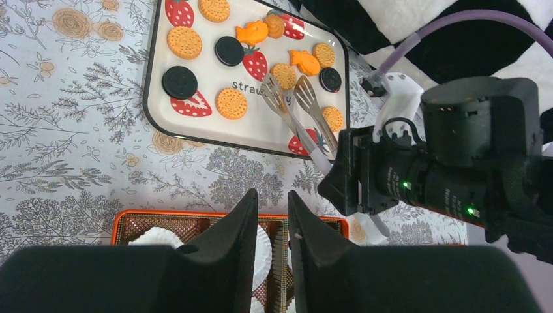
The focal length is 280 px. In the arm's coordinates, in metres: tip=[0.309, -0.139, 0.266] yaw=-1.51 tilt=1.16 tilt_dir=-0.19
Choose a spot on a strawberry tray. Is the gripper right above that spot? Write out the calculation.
Strawberry tray: pixel (205, 75)
Going straight down, the gripper lands at: (181, 209)
Gap right in the picture ≈ 0.020 m
Gap up in the picture ≈ 0.198 m
Picture right, in the arm's axes = (cos(yaw), sin(yaw)) = (cos(-1.51), sin(-1.51)) = (0.061, -0.998)
Picture up, in the arm's axes = (-sin(yaw), cos(yaw)) = (0.998, 0.061)
Move = gap right * picture right + gap up * picture up = 0.020 * (0.061, -0.998) + 0.198 * (0.998, 0.061) = (0.199, -0.008) m
New position = tip + move = (0.309, -0.139) + (0.199, -0.008) = (0.508, -0.147) m
Length of the move = sqrt(0.199^2 + (-0.008)^2) = 0.199 m
Lined up (within 0.02 m)? 0.199 >= 0.02, so no
